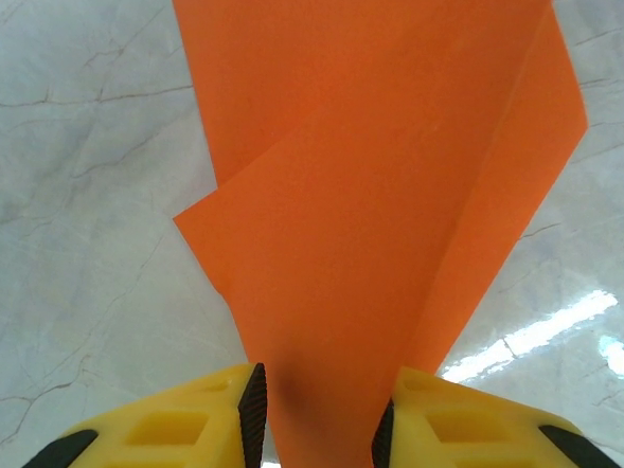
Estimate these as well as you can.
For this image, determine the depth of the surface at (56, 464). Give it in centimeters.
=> 5.5 cm
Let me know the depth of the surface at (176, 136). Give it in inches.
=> 4.3 in
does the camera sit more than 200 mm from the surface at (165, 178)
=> no
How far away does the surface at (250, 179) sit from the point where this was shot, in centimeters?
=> 10.4 cm
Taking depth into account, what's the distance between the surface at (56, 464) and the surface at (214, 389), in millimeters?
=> 27 mm
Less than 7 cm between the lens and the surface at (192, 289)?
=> no
